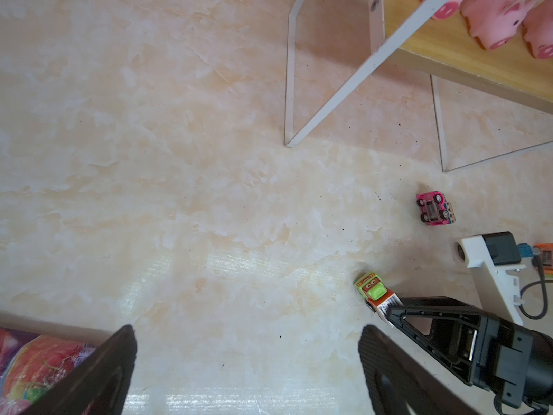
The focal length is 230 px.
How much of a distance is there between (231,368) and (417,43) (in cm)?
31.8

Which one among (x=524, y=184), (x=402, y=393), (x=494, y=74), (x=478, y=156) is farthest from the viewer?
(x=524, y=184)

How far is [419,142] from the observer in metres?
0.41

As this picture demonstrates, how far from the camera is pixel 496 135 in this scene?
492 mm

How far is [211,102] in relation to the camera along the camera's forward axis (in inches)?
11.24

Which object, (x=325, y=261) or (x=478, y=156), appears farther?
(x=478, y=156)

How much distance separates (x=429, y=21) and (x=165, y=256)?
0.994 feet

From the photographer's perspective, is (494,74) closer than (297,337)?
Yes

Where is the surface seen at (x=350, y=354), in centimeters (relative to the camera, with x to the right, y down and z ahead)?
(8.8, 16.7, 29.8)

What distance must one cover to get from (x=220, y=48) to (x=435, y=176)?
38.1 centimetres

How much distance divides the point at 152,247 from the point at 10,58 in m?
0.24

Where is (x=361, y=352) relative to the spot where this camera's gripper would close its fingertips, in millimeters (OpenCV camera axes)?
(45, 7, 5)

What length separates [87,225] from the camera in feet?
0.70

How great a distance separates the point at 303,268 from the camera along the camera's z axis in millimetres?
294

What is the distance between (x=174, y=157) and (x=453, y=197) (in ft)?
1.44

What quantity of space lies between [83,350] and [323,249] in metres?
0.27

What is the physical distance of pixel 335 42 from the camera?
38.4 cm

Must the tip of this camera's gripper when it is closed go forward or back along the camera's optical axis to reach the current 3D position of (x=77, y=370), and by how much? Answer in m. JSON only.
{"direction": "back", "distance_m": 0.032}

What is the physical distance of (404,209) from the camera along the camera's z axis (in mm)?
374

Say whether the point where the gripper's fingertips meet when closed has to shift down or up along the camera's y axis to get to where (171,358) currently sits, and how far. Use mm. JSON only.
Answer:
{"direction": "down", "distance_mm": 92}

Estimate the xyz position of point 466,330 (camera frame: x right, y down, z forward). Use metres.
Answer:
(0.183, 0.112, 0.252)

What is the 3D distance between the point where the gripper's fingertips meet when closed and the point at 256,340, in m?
0.18

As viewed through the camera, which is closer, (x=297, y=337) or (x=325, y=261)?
(x=297, y=337)

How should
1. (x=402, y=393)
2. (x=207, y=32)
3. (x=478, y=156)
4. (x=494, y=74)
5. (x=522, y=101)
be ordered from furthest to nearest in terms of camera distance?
(x=478, y=156) → (x=207, y=32) → (x=522, y=101) → (x=494, y=74) → (x=402, y=393)

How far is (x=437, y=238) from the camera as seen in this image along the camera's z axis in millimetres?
387

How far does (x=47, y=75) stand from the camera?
21.9 cm

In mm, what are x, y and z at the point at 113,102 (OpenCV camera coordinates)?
(-185, -111, 241)
